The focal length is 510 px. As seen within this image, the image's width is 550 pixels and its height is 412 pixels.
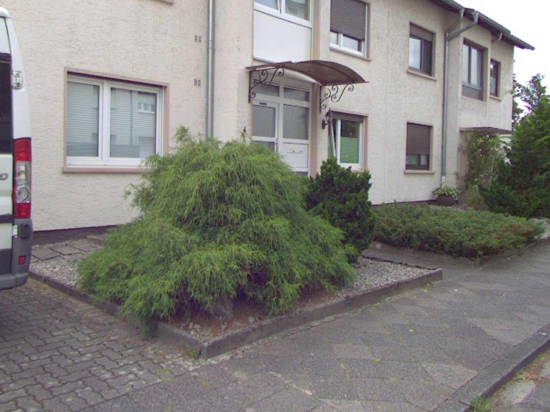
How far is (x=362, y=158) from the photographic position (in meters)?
13.5

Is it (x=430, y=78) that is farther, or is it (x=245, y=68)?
(x=430, y=78)

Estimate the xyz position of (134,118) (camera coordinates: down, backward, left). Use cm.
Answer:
(-138, -809, 229)

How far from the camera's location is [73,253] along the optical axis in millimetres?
6405

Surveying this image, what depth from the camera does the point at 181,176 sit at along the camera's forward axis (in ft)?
15.4

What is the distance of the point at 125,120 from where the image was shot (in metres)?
7.99

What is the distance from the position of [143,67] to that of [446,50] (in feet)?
39.2

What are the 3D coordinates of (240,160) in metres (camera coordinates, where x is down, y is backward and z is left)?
(-0.39, -4.62, 0.32)

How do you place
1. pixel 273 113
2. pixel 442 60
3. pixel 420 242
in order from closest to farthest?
pixel 420 242
pixel 273 113
pixel 442 60

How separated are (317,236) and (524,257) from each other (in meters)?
5.24

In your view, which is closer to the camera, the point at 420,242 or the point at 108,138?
the point at 108,138

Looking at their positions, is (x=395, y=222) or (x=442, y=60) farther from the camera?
(x=442, y=60)

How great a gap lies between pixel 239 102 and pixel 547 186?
819 centimetres

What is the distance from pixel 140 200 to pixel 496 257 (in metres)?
5.87

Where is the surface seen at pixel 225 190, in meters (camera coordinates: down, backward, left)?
(-0.13, -4.51, 0.45)

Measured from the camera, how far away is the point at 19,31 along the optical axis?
3604 millimetres

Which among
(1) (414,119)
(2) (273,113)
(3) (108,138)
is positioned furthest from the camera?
(1) (414,119)

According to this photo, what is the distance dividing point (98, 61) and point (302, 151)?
4.59 meters

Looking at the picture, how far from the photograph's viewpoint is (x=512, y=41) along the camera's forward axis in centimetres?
2165

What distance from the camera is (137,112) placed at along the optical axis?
8108 mm

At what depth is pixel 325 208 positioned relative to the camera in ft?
20.8

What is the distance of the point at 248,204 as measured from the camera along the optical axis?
4.53 meters

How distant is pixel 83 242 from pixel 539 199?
34.4 ft
